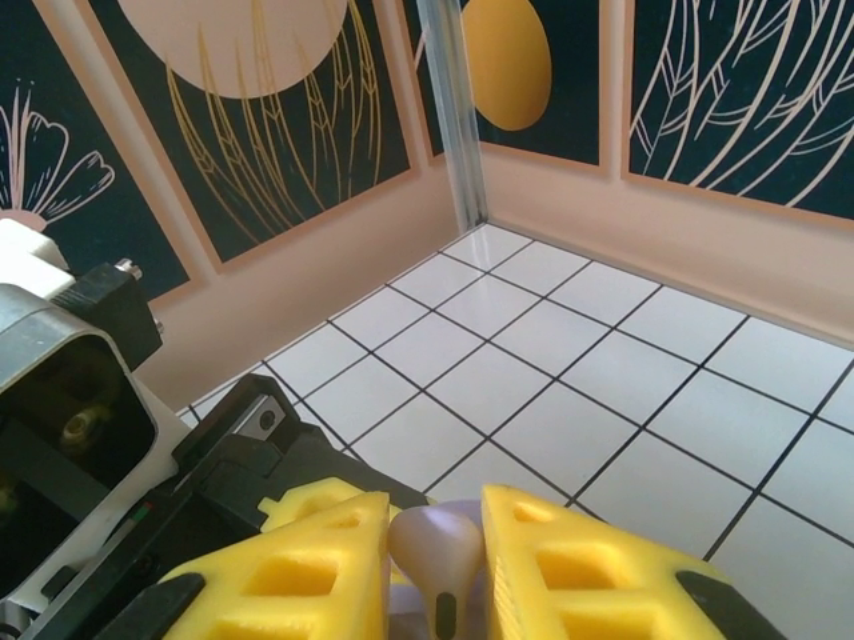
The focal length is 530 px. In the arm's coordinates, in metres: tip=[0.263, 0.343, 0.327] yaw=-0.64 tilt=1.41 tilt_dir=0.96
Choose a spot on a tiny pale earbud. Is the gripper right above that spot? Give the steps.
Tiny pale earbud: at (434, 543)
Where the gripper would land: (438, 519)
Offset right in the image ≈ 0.000 m
Offset up in the image ≈ -0.005 m
Image right, in the arm's axes = (cos(yaw), sin(yaw)) = (cos(-0.64), sin(-0.64)) = (0.802, -0.597)
Image up, in the arm's axes = (-sin(yaw), cos(yaw)) = (0.597, 0.802)
Move = offset right * image right + offset up * image up = 0.000 * (0.802, -0.597) + (-0.005) * (0.597, 0.802) = (-0.003, -0.004) m
New position = tip + move = (0.263, 0.343) + (-0.003, -0.004) = (0.260, 0.339) m
Distance to move = sqrt((-0.003)^2 + (-0.004)^2) = 0.005 m
Lined up (within 0.02 m)? 0.005 < 0.02, so yes
